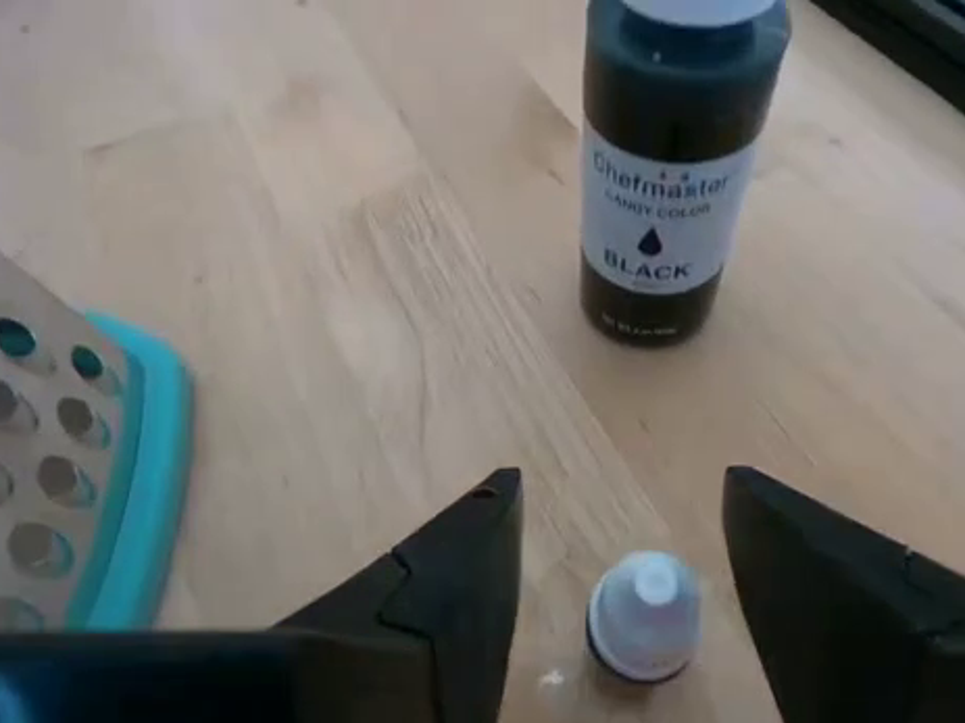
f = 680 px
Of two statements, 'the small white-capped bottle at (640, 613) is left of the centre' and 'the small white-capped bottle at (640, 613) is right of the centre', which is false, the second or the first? the first
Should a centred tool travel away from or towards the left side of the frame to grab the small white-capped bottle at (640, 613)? away from
